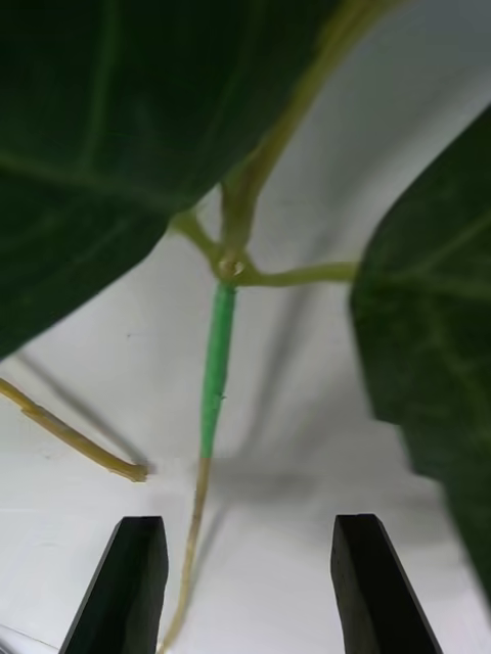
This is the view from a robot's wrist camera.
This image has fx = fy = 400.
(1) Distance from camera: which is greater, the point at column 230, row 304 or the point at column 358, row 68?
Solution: point at column 230, row 304
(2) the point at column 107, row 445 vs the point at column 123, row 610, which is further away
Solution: point at column 107, row 445
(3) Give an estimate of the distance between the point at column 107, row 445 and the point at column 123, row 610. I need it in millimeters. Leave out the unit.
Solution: 43
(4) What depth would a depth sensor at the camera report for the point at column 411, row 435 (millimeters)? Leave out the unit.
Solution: 97
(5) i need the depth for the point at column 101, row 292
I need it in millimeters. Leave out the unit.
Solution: 86
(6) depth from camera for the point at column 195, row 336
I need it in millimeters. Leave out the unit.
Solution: 89
